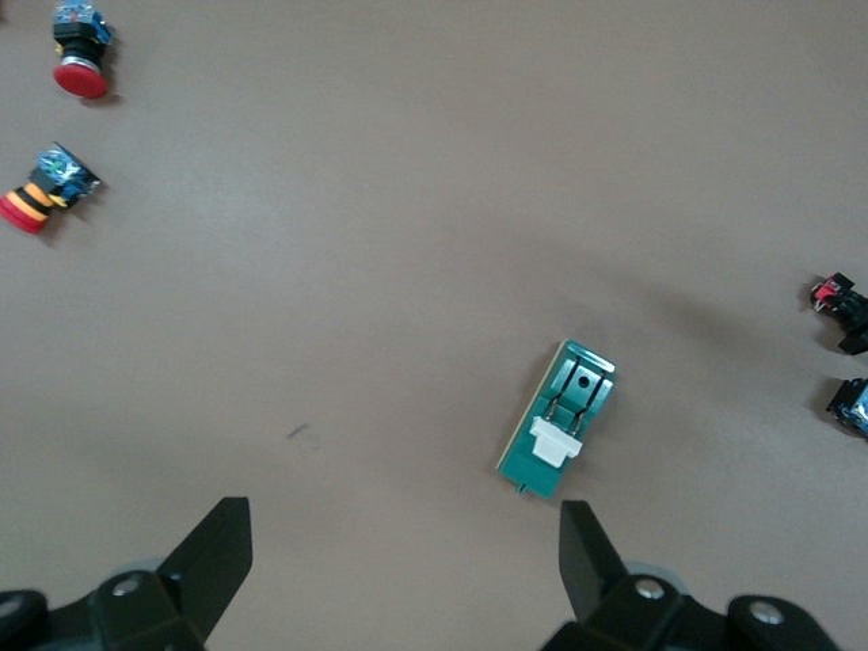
Question: In the real world, how wide is the load switch? Tell me briefly.
Answer: Somewhere near 4.9 centimetres.

Question: what depth is the load switch at
Tell me briefly.
Answer: Close to 40.3 centimetres.

Question: Along its longest axis, how long is the load switch? Answer in a sentence.
Answer: It measures roughly 12.3 centimetres.

